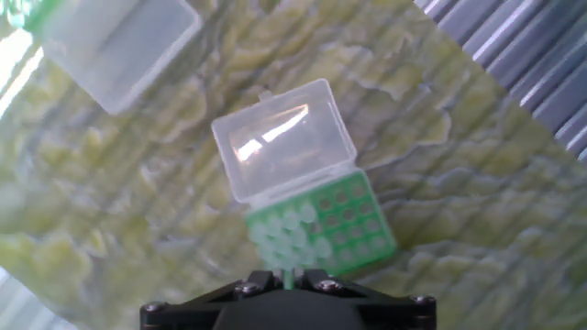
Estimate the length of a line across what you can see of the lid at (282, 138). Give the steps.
Actual size: about 9.8 cm
Edges: (267, 98), (301, 189)
Size in pixels = sqrt((301 - 267)^2 + (189 - 98)^2) = 97 px
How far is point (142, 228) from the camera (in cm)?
54.1
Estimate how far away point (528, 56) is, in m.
0.495
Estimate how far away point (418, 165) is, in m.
0.514
